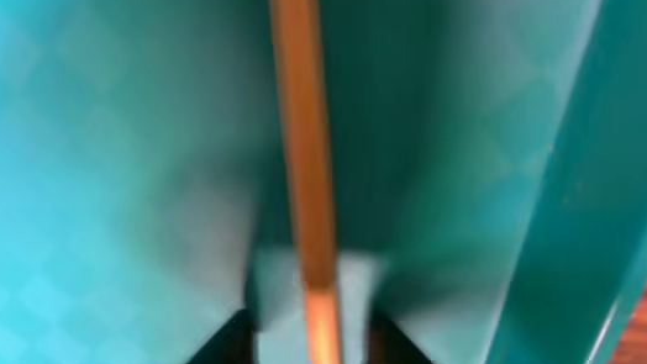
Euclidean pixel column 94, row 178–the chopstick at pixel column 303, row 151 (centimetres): 4.7
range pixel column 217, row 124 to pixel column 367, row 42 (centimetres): 3.2
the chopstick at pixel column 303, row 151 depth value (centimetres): 7.6
